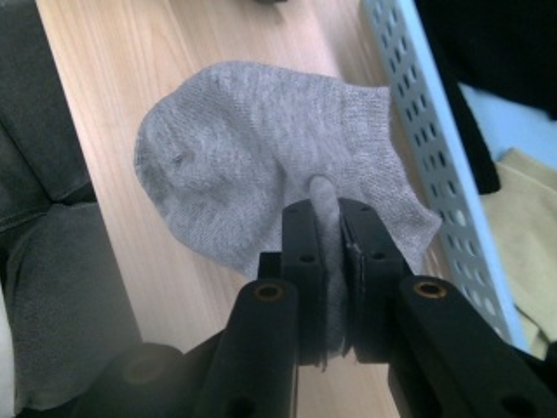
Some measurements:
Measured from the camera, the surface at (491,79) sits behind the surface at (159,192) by 2 in.
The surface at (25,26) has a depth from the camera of 13 in.
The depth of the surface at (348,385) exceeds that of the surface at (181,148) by 3 in.
